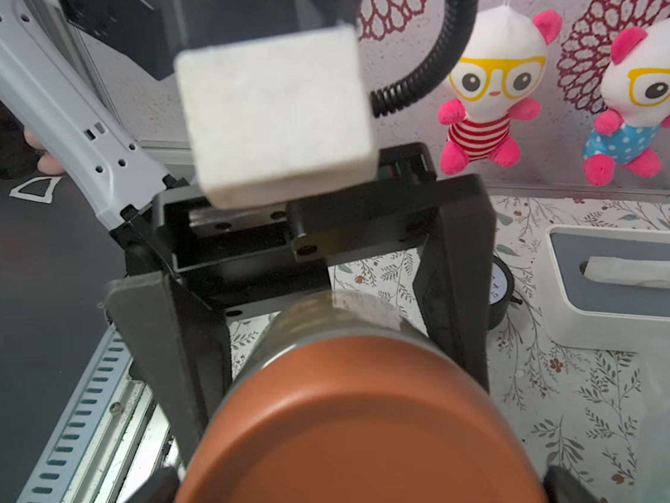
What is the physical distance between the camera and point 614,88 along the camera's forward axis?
487 millimetres

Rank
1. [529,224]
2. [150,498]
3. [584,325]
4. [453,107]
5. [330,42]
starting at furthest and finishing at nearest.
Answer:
[529,224] → [453,107] → [584,325] → [150,498] → [330,42]

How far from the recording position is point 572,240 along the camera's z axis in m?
0.459

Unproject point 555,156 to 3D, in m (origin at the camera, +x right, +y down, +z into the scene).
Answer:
(0.364, -0.144, 0.638)

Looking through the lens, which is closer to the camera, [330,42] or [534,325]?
[330,42]

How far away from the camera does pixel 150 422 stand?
0.407 meters

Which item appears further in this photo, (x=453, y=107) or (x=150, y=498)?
(x=453, y=107)

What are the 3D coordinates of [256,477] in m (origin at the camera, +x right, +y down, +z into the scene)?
(-0.014, 0.039, 0.073)

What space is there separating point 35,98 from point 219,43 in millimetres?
354

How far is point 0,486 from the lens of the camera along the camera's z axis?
1.246 feet

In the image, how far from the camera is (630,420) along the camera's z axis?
37.2 cm

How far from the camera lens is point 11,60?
0.316 meters

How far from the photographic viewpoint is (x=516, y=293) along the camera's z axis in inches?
18.99

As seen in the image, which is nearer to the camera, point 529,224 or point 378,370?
point 378,370

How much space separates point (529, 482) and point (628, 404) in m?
0.416

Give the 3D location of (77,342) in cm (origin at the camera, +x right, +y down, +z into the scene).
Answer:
(-29.2, 9.8, 47.5)

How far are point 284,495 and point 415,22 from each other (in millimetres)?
591

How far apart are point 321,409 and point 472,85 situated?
488 mm

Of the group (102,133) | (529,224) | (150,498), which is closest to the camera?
(150,498)

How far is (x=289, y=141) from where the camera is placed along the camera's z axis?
0.059 meters

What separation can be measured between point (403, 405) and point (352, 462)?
14 millimetres

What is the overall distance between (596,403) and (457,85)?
1.208 ft

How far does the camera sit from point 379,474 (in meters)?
0.073
